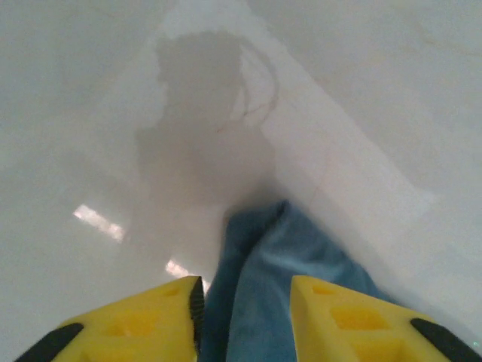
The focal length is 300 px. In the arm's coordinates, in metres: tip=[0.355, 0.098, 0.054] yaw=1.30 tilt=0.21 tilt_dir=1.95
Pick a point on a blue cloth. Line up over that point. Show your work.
Blue cloth: at (275, 244)
Going straight down, the gripper lands at: (231, 234)
Gap right in the image ~ 0.017 m
Gap up in the image ~ -0.002 m
Image right, in the arm's axes = (cos(yaw), sin(yaw)) = (cos(1.30), sin(1.30)) = (0.267, 0.964)
Image up, in the arm's axes = (-sin(yaw), cos(yaw)) = (-0.964, 0.267)
Move = gap right * image right + gap up * image up = 0.017 * (0.267, 0.964) + (-0.002) * (-0.964, 0.267) = (0.006, 0.016) m
New position = tip + move = (0.355, 0.098) + (0.006, 0.016) = (0.361, 0.114) m
Distance to move = sqrt(0.006**2 + 0.016**2) = 0.017 m
Lined up before the move (within 0.02 m)? 0.017 < 0.02, so yes
